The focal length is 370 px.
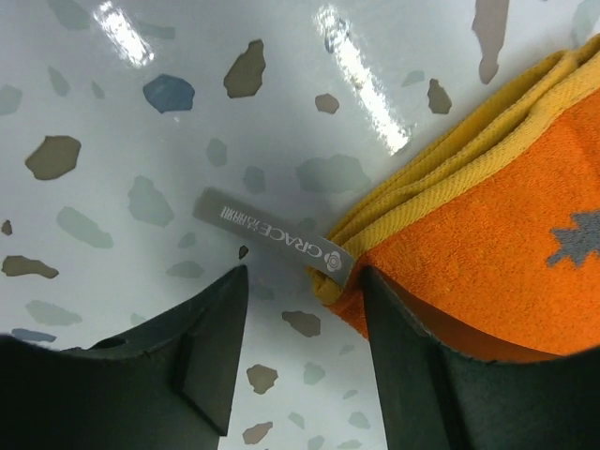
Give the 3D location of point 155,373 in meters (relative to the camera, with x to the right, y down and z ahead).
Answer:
(-0.026, 0.024, 0.062)

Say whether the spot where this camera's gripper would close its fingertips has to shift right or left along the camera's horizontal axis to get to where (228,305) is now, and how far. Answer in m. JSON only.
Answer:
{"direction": "left", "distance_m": 0.023}

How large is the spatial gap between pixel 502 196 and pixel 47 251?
0.569 ft

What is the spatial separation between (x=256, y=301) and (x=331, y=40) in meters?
0.104

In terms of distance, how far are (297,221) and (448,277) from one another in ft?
0.210

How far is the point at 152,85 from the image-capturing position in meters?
0.118

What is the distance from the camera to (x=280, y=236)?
0.140 m

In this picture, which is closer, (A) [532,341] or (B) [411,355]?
(B) [411,355]

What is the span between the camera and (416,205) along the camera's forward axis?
12.7 centimetres

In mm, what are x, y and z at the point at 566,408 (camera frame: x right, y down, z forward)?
(28, 19, 39)

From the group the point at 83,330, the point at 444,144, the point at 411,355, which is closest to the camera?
the point at 411,355

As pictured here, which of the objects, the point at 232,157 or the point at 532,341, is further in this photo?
the point at 532,341

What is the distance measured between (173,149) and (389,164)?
7.8 centimetres

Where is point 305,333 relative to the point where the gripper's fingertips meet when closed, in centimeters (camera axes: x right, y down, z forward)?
(0.0, 2.9, 2.0)

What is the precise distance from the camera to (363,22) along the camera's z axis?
116mm

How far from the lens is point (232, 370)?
0.122m

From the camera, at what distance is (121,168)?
0.128 meters

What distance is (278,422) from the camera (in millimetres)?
195

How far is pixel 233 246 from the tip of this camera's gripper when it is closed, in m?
0.030

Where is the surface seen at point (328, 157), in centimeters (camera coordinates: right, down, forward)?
(0.8, -2.7, 13.4)

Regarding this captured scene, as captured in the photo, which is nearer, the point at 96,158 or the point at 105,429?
the point at 105,429

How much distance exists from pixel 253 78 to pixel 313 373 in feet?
0.448

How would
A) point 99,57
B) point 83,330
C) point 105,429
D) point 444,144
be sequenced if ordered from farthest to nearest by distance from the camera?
point 83,330, point 444,144, point 99,57, point 105,429

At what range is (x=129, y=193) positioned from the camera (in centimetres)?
13.2

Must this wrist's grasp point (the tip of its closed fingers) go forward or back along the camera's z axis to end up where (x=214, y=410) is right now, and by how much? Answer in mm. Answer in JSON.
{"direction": "back", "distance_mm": 48}

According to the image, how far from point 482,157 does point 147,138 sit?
0.112 m

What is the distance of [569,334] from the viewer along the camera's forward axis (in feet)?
0.560
